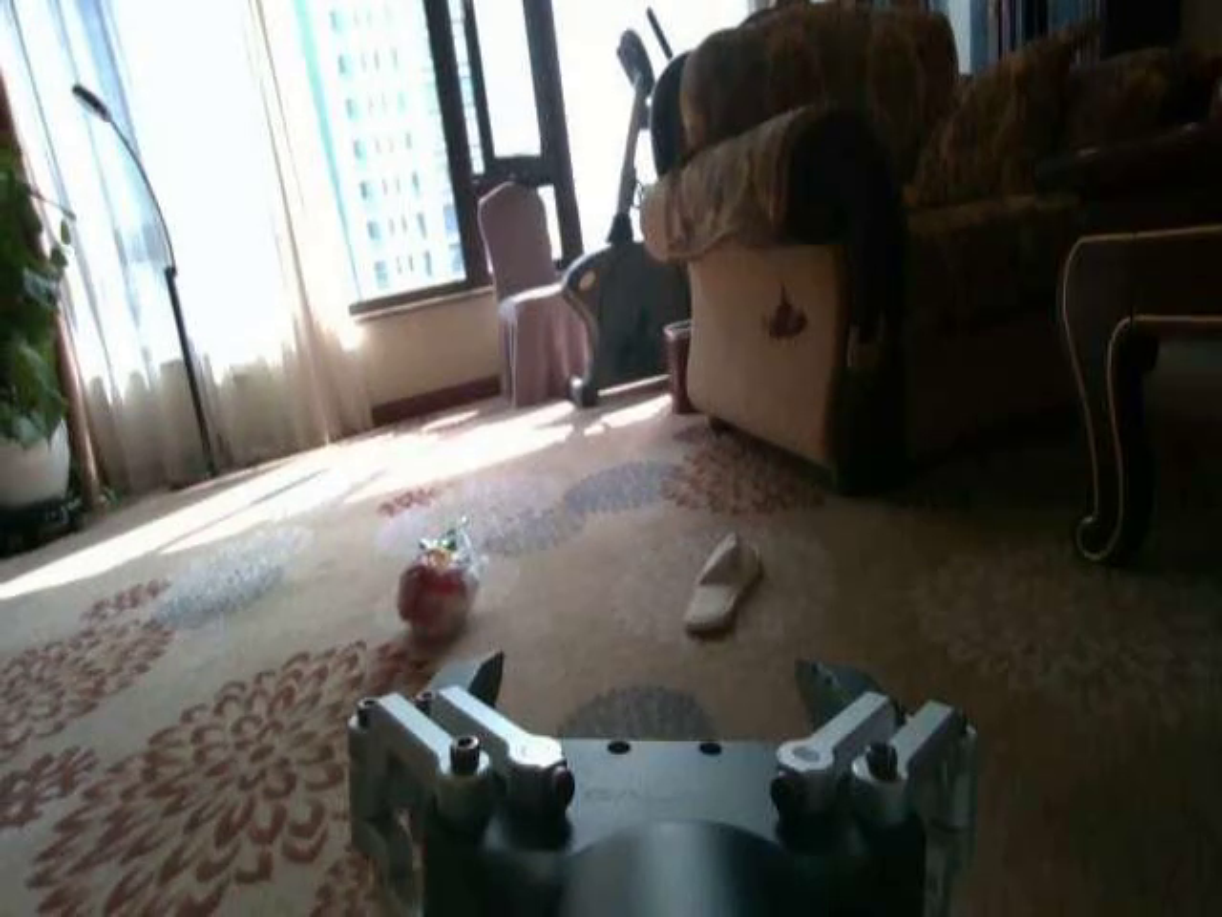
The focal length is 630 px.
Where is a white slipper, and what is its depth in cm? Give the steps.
Position in the image: (724, 583)
Edges: (699, 576), (743, 602)
Size in pixels = sqrt((743 - 699)^2 + (602 - 576)^2) = 51 px
True size ≈ 9.8 cm
Depth = focal length * true size / size in pixels = 630 * 9.8 / 51 = 121.1 cm
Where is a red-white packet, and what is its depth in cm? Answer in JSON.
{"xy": [436, 593], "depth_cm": 121.6}
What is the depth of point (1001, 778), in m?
0.699
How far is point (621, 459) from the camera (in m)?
2.059
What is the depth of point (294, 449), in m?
3.336
